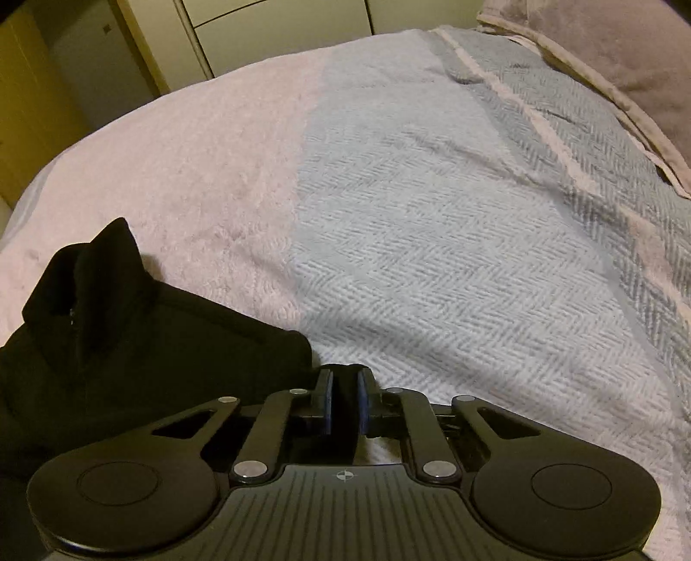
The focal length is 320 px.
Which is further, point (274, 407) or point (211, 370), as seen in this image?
point (211, 370)

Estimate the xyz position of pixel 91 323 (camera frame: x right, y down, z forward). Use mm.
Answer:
(-184, 16, 191)

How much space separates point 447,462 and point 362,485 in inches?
0.74

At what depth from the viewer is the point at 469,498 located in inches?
1.95

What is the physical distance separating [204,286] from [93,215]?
0.961 feet

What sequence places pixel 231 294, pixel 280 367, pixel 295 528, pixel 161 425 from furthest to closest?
pixel 231 294 → pixel 280 367 → pixel 161 425 → pixel 295 528

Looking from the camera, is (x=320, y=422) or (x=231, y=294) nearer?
(x=320, y=422)

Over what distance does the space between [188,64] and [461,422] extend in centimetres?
200.6

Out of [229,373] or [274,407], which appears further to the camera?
[229,373]

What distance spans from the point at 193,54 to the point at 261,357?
1904mm

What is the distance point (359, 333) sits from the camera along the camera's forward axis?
0.17 metres

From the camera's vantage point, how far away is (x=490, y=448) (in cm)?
6.2

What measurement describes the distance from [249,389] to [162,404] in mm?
54

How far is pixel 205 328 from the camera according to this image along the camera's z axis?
0.17 metres

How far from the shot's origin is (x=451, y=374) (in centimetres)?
14.8

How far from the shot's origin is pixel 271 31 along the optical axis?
113.3cm

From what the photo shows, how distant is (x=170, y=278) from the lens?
0.762 feet

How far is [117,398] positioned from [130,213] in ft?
0.80

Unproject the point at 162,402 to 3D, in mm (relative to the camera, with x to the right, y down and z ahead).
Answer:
(-94, 54, 149)

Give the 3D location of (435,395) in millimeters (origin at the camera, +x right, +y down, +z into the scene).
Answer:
(47, 45, 147)

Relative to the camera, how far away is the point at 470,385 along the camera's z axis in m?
0.14

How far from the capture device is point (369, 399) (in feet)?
0.33

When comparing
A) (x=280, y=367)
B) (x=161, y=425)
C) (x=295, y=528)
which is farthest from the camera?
(x=280, y=367)
